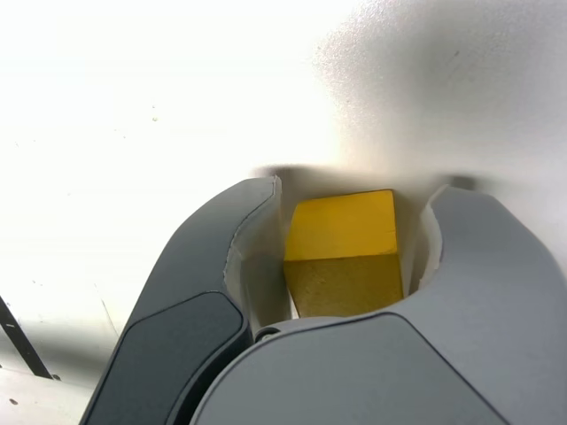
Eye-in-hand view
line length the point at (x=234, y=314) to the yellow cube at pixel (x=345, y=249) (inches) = 2.2
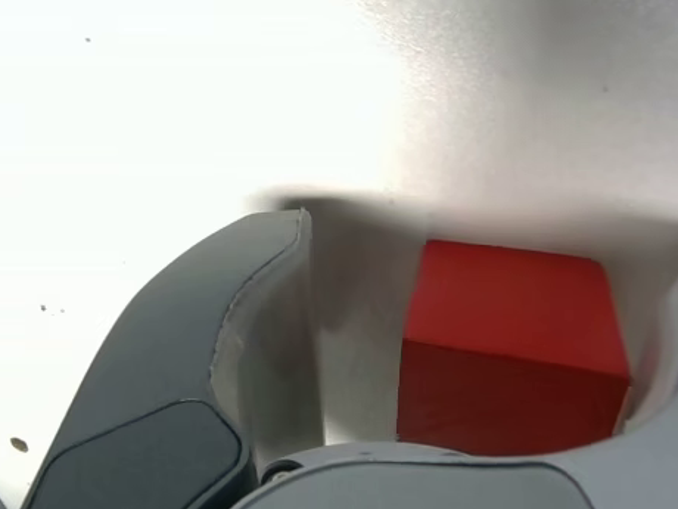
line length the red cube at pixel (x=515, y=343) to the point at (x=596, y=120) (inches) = 1.9
